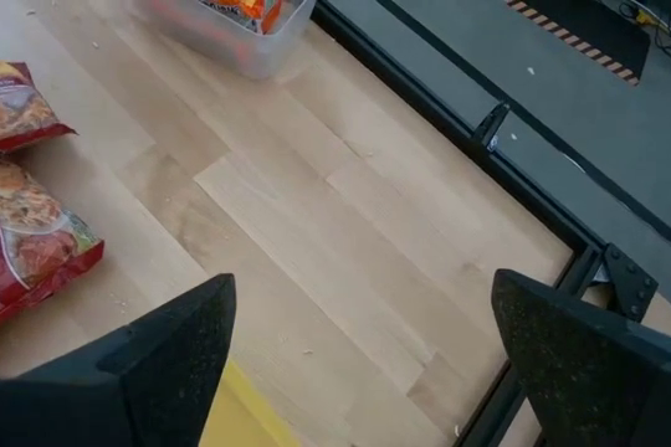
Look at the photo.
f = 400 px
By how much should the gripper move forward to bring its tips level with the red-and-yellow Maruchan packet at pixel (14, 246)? Around 15.3 cm
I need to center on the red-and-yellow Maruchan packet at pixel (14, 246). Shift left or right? Left
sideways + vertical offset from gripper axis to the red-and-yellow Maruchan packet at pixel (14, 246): Left: 22.4 cm, down: 5.6 cm
